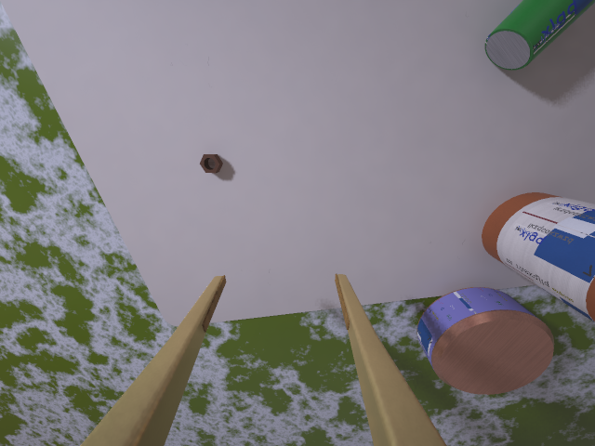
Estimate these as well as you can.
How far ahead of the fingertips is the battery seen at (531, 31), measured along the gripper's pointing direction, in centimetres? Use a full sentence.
Measured along the approach axis, the fingertips are short of the battery seen at (531, 31) by 2.4 centimetres.
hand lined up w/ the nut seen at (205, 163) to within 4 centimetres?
no
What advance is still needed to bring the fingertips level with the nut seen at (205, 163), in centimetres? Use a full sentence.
The fingertips would come level with the nut seen at (205, 163) after a forward move of 5.4 centimetres.
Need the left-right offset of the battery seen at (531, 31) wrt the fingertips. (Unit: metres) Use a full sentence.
Compared with the fingertips, the battery seen at (531, 31) sits off to the side by 0.123 metres right.
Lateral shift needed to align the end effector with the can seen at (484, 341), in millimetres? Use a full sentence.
With respect to the gripper tips, the lateral displacement of the can seen at (484, 341) is 146 millimetres right.
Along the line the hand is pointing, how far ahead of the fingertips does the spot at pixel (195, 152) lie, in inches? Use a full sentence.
Depth-wise, along the approach, the spot at pixel (195, 152) lies in front of the fingers by 2.3 inches.
